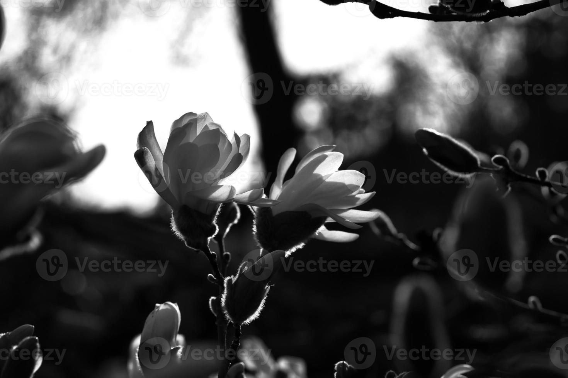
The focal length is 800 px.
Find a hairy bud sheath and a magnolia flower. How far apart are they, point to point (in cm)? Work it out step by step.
Hairy bud sheath: pixel (250, 288), depth ≈ 31.9 cm
Magnolia flower: pixel (195, 172), depth ≈ 32.4 cm
Difference across the image ≈ 5.2 cm
Depth difference = 32.4 - 31.9 = 0.5 cm
Straight-line distance = sqrt(difference across the image^2 + depth difference^2) = sqrt(5.2^2 + 0.5^2) = 5.2 cm
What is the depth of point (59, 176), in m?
0.296
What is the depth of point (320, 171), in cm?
34.4
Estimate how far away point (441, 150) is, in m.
0.356
